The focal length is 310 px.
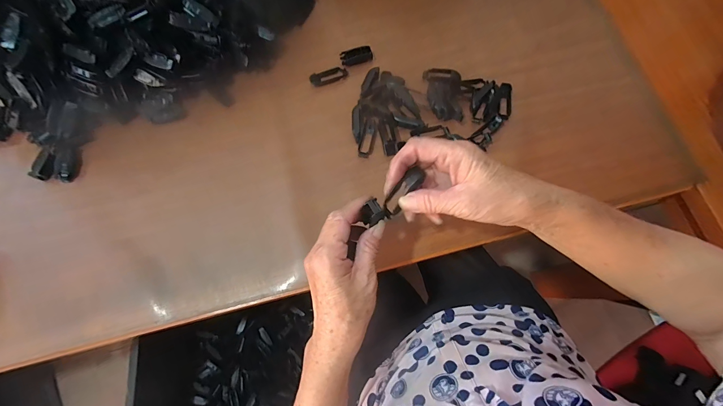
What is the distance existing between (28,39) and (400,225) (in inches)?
22.06

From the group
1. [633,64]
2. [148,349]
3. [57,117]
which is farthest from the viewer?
[148,349]

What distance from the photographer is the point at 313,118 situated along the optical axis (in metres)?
0.462

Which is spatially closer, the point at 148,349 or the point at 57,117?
the point at 57,117

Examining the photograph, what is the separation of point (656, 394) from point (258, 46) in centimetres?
98.1

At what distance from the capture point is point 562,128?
1.480 ft

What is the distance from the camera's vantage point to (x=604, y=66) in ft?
1.579

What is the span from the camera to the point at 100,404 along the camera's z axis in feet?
3.057

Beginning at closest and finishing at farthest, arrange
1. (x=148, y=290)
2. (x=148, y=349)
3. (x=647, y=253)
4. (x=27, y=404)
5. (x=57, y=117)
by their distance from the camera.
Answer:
1. (x=647, y=253)
2. (x=148, y=290)
3. (x=57, y=117)
4. (x=148, y=349)
5. (x=27, y=404)

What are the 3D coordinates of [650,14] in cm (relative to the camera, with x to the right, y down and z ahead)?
(47.3, -30.7, 51.5)

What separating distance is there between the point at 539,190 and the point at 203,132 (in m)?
0.442

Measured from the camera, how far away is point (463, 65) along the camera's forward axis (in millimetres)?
476

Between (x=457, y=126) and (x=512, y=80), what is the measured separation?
109mm

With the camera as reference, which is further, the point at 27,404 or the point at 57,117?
the point at 27,404

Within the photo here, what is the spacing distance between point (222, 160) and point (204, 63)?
0.140 m

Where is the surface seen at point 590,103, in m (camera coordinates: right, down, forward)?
(0.336, -0.147, 0.462)

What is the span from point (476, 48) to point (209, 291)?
51.3 centimetres

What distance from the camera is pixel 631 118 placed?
0.458 m

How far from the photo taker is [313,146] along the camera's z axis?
0.444 metres

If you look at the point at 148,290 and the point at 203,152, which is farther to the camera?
the point at 203,152

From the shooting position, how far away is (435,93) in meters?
0.455

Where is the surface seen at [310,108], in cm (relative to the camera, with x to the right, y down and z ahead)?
(-7.6, -14.0, 46.9)

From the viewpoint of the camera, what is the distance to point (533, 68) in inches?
18.52
